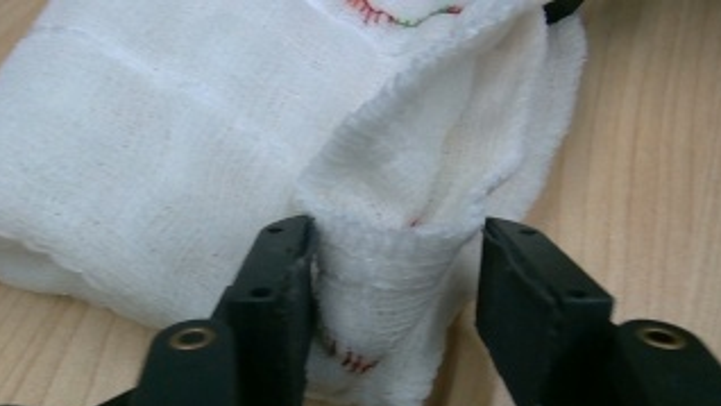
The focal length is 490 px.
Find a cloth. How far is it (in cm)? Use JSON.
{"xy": [177, 121], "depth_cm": 10.2}
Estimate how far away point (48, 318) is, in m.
0.116
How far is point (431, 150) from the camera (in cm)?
10.3
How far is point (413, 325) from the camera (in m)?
0.091
